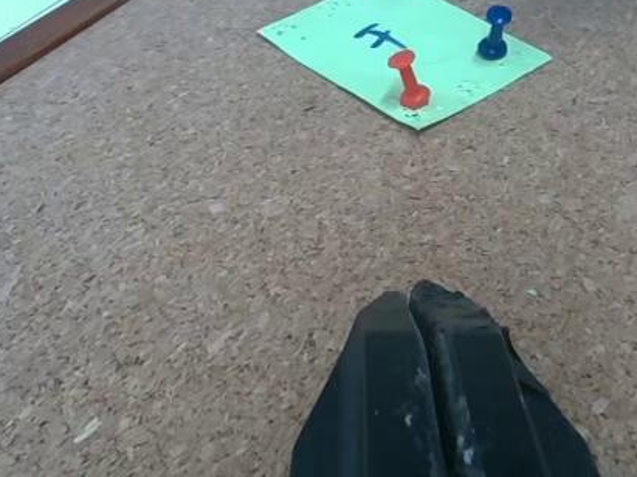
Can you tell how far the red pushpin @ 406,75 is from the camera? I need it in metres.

0.152 metres

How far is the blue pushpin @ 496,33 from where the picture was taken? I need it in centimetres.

16.4 centimetres

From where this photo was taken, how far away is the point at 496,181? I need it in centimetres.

12.9 centimetres

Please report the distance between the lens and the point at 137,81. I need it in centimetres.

17.9 centimetres

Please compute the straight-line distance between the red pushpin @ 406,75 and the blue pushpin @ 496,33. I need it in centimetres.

3.2 centimetres

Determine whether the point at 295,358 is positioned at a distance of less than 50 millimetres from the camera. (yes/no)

No

